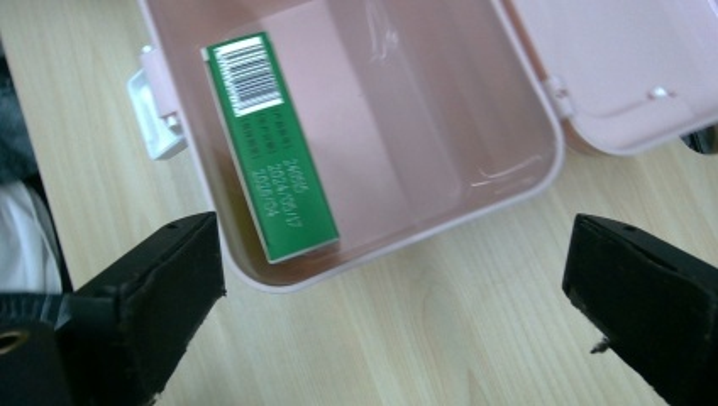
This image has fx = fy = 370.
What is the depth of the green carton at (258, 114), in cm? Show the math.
True size: about 9.1 cm
Edge pixels: (234, 40), (304, 251)
Size in the image = sqrt((304 - 234)^2 + (251 - 40)^2) = 222 px
Depth = focal length * true size / size in the image = 370 * 9.1 / 222 = 15.2 cm
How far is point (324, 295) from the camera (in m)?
0.279
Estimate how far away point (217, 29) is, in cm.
29.2
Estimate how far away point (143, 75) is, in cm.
18.7
